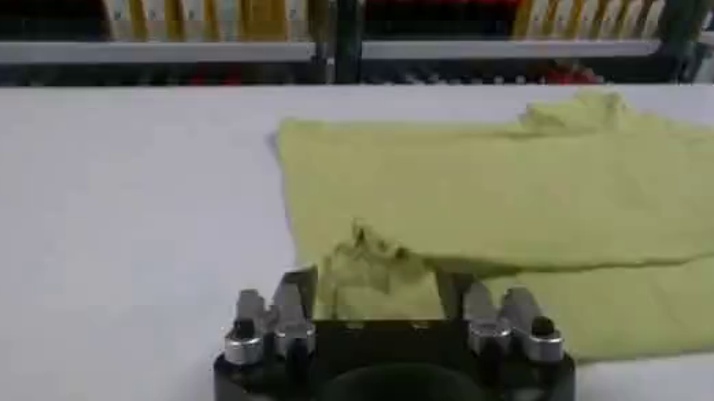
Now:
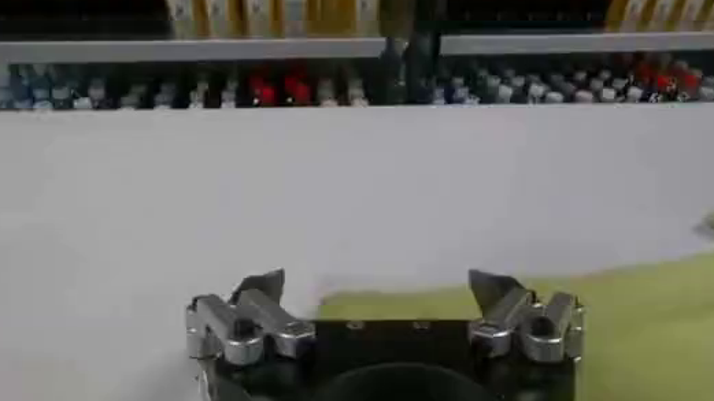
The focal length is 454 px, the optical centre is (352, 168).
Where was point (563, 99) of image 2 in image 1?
hidden
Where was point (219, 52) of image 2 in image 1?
[157, 55]
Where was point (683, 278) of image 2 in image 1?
[489, 196]
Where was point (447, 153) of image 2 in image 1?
[332, 120]
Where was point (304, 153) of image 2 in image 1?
[210, 120]
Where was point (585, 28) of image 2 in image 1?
[494, 36]
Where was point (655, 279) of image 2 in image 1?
[468, 197]
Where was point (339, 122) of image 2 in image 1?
[245, 98]
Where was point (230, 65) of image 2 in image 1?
[169, 67]
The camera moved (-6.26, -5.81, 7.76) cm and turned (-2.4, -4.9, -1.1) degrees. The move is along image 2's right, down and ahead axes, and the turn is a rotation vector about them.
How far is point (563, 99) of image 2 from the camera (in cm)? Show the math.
Same point in image 1: hidden, so can't triangulate
Estimated depth ~ 114.4 cm
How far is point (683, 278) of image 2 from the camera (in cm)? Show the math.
Same point in image 1: (489, 196)
Lens distortion: small
Corrected for the turn = (489, 196) rotated by (2.4, 4.9, 1.1) degrees = (532, 181)
Parallax in x = 532 - 683 = -151 px
Pixels from centre = 532 - 352 = 180 px
Depth = (focal length * move right - pixels from centre * move ahead) / parallax = (454 * (-6.26) - 180 * 7.76) / (-151) = (-2842.04 - 1396.8) / (-151) = -4238.84 / (-151) = 28.1 cm
